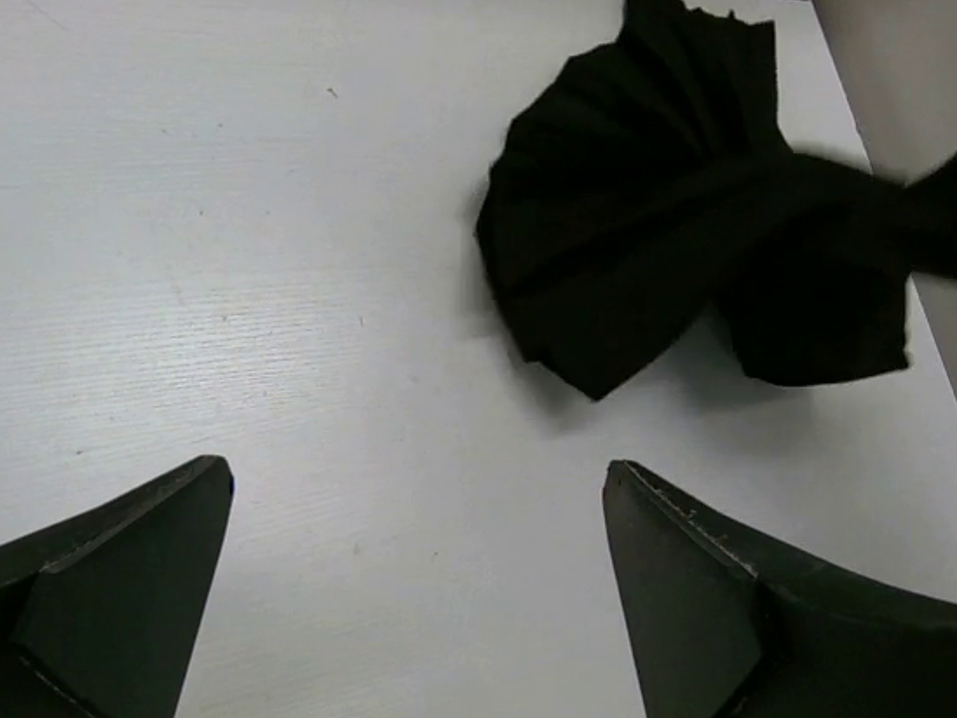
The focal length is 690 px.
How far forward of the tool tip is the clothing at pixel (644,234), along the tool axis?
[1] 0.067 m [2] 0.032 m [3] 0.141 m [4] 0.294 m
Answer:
4
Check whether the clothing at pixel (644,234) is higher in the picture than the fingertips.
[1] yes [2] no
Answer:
1
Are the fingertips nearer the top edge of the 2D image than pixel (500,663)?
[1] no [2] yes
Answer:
2
